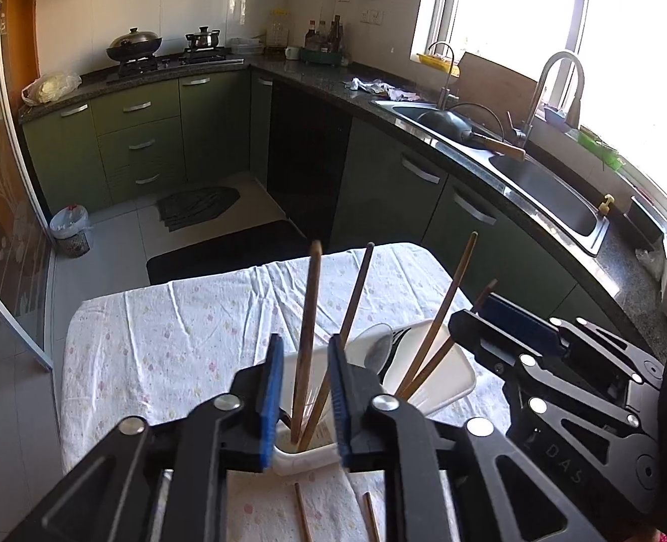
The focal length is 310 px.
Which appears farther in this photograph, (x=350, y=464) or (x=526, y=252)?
(x=526, y=252)

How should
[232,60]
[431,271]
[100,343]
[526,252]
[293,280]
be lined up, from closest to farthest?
[100,343]
[293,280]
[431,271]
[526,252]
[232,60]

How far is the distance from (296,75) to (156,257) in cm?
106.4

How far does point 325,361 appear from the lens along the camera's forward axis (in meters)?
0.19

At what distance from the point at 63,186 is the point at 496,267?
190.5cm

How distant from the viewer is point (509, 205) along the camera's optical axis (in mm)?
577

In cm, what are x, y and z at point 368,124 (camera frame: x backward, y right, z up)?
(-85.8, 11.3, 43.9)

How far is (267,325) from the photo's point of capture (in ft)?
1.22

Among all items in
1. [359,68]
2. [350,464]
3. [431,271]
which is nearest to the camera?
[350,464]

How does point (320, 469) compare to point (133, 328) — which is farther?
point (133, 328)

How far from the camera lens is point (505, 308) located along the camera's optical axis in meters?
0.15

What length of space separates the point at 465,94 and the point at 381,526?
4.302 feet

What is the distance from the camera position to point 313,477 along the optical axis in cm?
25.4

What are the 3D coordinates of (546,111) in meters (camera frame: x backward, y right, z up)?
(-0.791, 0.769, 0.553)

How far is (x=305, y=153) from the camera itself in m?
1.22

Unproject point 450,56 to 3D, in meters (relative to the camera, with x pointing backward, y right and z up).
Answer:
(-1.105, 0.571, 0.985)

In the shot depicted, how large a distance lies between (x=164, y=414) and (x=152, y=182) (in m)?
1.61

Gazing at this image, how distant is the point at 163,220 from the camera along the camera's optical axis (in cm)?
149.9

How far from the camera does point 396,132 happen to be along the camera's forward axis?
0.78 m

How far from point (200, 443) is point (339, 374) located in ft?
0.16

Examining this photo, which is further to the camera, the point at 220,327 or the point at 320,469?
the point at 220,327

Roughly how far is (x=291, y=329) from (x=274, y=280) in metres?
0.08

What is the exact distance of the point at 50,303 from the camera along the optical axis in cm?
97.7
